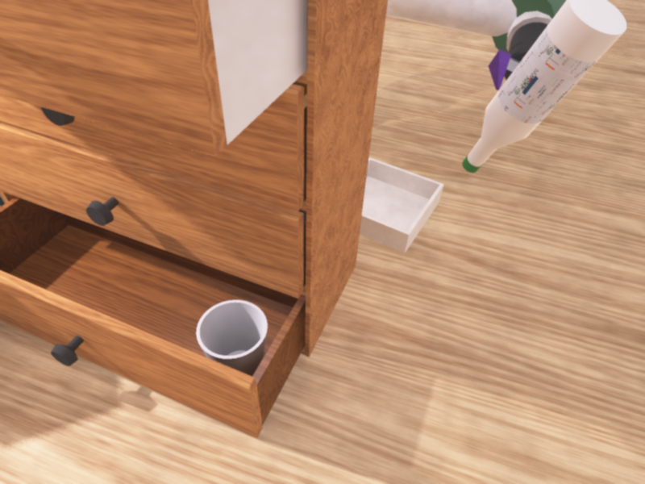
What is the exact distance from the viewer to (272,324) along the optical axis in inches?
23.00

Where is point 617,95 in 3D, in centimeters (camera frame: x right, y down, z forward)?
(69.6, -34.5, 108.6)

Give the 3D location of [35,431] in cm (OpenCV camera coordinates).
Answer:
(-30.4, 20.1, 48.8)

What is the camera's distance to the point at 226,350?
21.34 inches

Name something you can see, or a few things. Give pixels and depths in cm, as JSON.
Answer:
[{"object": "bottle", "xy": [547, 73], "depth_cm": 58.8}, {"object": "tray", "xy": [397, 204], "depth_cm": 77.0}, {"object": "cup", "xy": [234, 335], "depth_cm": 53.4}]

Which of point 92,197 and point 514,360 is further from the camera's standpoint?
point 514,360

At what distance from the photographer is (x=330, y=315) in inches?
23.81

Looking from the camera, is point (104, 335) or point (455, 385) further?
point (455, 385)

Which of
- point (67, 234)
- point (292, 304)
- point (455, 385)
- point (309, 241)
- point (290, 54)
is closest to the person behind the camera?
point (290, 54)

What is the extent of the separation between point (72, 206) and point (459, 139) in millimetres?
711

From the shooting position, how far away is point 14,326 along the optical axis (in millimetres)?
571

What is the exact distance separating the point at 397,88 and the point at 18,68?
3.045 feet

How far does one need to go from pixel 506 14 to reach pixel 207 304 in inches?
26.17

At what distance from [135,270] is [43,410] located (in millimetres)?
205

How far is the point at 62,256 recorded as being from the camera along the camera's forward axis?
65.7 cm

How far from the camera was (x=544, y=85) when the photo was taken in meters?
0.60

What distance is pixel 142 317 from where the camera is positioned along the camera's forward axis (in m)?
0.59

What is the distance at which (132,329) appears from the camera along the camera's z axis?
1.470ft
